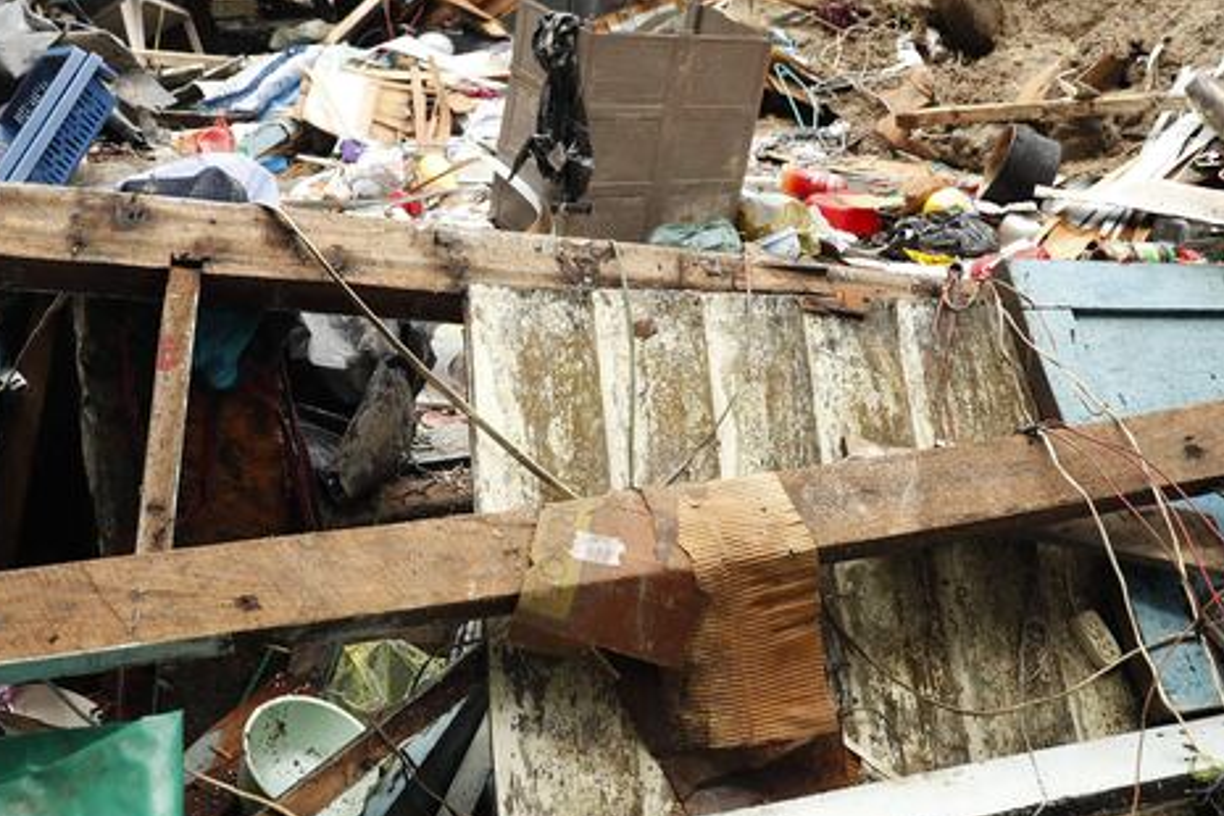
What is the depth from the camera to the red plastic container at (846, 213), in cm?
509.0
